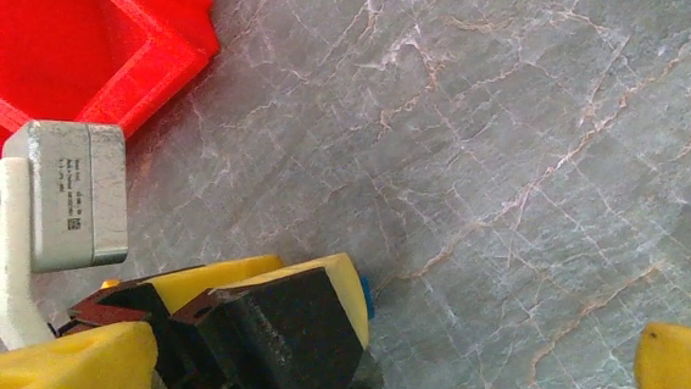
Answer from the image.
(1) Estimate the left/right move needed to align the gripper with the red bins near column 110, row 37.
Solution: Left by 8.4 inches.
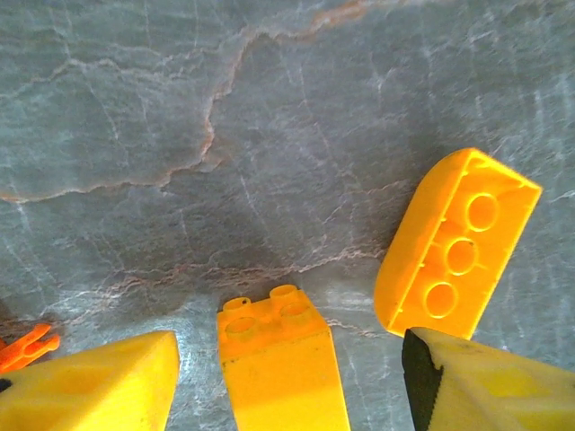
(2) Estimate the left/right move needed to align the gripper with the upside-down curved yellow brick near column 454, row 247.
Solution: Right by 2.2 inches.
